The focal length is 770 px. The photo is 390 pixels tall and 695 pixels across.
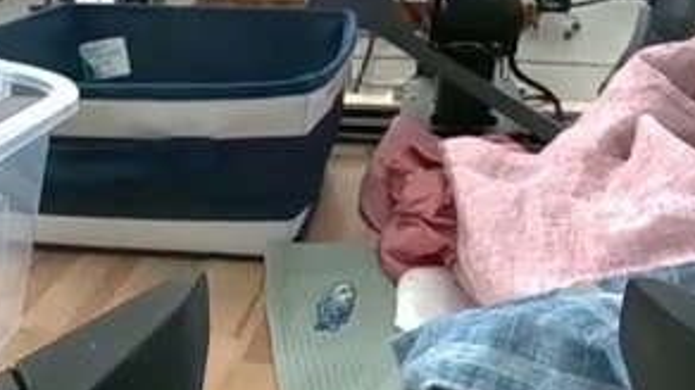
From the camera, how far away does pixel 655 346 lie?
3.72 inches

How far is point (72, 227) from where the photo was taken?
0.561 meters

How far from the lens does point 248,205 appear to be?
21.56 inches

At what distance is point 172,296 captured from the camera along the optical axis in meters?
0.098

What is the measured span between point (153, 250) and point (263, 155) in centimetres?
12.2

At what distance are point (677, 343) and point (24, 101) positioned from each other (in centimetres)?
42.6

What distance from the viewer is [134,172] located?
0.532 meters

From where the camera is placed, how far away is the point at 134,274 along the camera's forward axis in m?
0.541

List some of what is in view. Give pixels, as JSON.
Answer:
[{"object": "small emblem", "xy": [332, 307]}]

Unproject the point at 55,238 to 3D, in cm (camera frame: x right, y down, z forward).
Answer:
(-21.5, 3.2, 56.8)

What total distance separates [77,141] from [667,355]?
48.6 cm

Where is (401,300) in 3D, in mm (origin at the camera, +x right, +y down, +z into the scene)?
(28, 56, 410)

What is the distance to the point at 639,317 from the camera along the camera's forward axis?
0.100m

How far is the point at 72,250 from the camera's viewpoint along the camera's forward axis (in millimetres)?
577
